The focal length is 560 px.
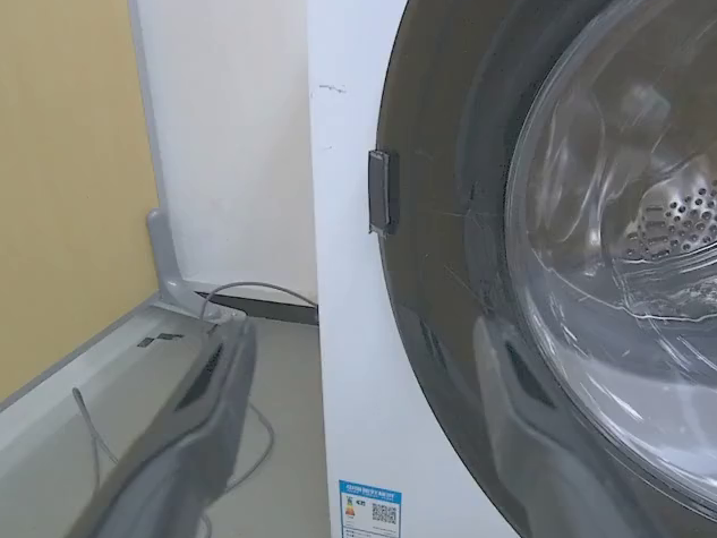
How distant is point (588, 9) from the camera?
0.34 metres

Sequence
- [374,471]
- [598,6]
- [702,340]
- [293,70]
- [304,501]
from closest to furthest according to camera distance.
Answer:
[598,6]
[702,340]
[374,471]
[304,501]
[293,70]

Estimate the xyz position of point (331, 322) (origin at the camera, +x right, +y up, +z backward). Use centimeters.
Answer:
(-2.5, -4.8, -49.2)

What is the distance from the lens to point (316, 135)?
0.42 metres

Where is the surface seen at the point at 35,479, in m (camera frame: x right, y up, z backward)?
(-0.473, -0.309, -0.795)

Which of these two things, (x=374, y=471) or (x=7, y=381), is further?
(x=7, y=381)

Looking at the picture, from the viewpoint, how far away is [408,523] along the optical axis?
0.58 metres

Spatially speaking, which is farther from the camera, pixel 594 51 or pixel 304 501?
pixel 304 501

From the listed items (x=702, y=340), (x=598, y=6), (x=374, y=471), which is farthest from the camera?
(x=374, y=471)

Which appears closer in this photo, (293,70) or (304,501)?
(304,501)

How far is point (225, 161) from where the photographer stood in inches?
41.02

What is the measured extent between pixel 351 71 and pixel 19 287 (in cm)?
68.7

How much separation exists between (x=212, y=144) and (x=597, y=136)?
78.2 centimetres

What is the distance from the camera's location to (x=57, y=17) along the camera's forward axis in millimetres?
828

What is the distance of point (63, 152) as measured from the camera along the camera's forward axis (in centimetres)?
87.5

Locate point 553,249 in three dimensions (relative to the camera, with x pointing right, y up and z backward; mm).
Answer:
(156, 15, -441)

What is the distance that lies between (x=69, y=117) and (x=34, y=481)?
0.55m

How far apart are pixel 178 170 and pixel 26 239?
1.054 ft

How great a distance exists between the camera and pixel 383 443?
1.755 ft

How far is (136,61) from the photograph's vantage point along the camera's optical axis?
3.232 feet

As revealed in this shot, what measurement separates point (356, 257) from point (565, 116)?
0.624ft

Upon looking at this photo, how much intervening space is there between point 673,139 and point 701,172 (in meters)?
0.03

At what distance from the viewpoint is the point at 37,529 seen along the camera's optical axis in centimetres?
71.1
